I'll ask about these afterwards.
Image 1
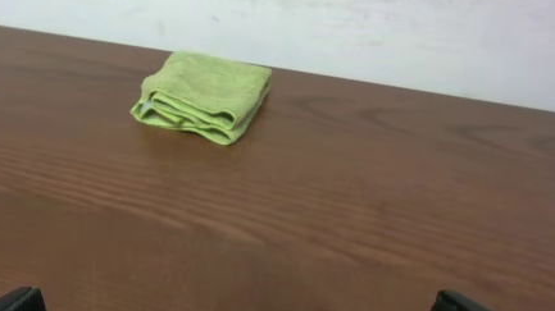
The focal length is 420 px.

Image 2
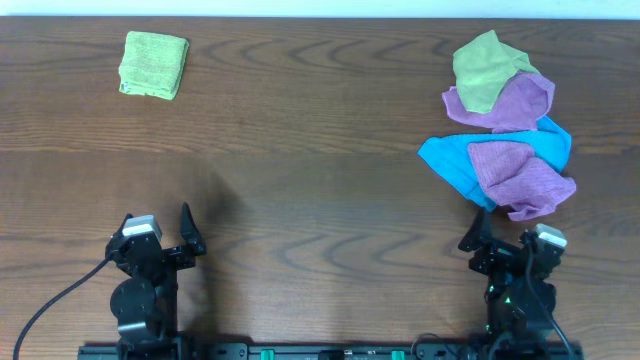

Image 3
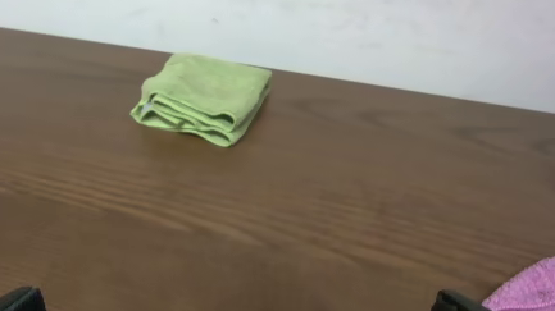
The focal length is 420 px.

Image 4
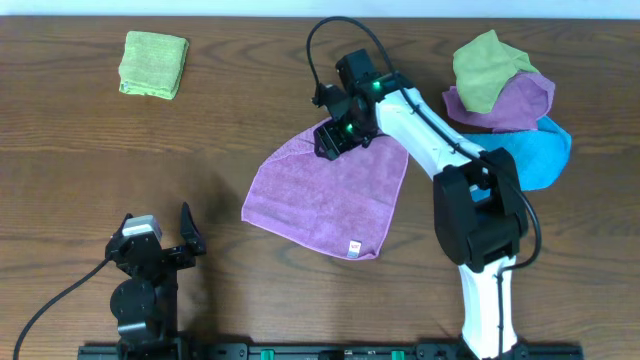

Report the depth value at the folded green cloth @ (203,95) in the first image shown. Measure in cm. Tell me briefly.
Roughly 45.4 cm.

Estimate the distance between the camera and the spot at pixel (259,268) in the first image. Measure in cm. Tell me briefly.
The depth is 30.8 cm.

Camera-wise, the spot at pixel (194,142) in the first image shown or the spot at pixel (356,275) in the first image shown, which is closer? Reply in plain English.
The spot at pixel (356,275) in the first image shown, by the look of it.

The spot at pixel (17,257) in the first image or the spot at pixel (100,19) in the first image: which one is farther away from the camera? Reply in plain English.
The spot at pixel (100,19) in the first image, by depth.

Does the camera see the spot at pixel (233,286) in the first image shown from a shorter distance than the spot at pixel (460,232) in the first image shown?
yep

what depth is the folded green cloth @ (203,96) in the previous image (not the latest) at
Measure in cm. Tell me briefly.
Approximately 45.4 cm.

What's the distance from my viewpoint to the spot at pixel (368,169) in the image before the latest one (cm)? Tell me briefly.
Approximately 43.6 cm.

